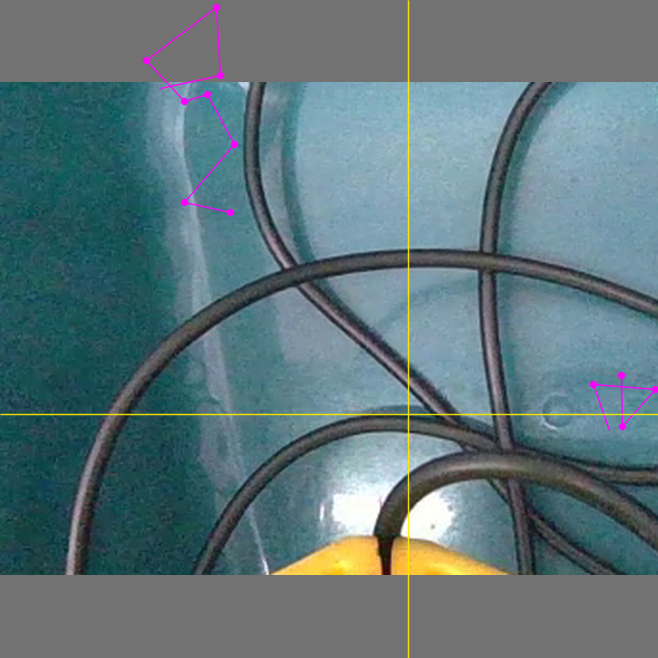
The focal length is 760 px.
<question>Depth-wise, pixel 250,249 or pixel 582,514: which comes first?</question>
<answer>pixel 582,514</answer>
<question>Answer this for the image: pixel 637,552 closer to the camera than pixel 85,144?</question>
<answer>yes</answer>
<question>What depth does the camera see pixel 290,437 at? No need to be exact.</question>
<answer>roughly 0.15 m</answer>
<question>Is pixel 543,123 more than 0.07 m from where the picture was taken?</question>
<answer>yes</answer>
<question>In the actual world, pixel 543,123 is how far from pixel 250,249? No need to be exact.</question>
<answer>roughly 0.06 m</answer>
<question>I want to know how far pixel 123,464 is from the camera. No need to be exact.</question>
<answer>roughly 0.14 m</answer>
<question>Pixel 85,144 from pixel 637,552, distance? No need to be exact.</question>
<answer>roughly 0.13 m</answer>
